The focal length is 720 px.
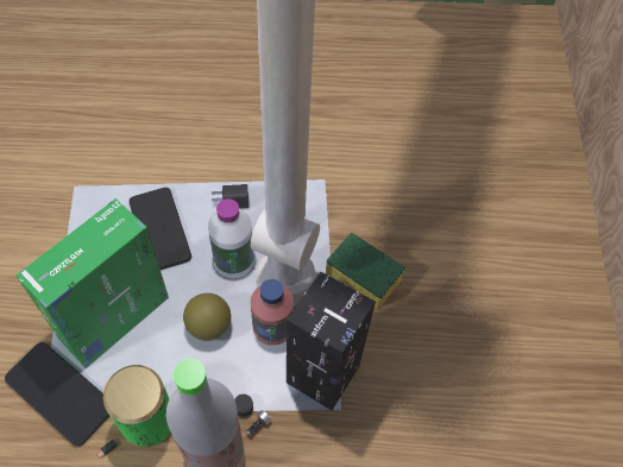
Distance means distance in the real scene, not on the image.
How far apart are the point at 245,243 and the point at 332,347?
0.255 meters

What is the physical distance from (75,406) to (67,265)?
220mm

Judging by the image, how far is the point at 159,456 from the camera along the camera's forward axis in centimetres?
91.7

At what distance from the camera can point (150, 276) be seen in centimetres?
95.3

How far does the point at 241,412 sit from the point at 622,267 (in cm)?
55.7

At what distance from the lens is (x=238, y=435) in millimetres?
809

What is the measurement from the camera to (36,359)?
97.0 cm

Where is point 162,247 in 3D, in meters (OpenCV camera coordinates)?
(-0.225, 0.021, 1.071)

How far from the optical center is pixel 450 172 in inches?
46.05

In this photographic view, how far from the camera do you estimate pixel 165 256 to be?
106.3cm

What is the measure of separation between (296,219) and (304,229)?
0.047 m

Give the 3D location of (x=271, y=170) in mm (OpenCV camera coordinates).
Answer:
(-44, -69, 788)

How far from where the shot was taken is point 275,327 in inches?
37.48

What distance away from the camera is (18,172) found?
1.145 metres

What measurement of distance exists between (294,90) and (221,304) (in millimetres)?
389

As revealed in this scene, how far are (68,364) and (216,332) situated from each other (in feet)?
0.701

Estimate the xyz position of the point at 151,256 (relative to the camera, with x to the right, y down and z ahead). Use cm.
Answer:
(-20.8, 2.9, 92.2)

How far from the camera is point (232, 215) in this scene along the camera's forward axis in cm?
94.5
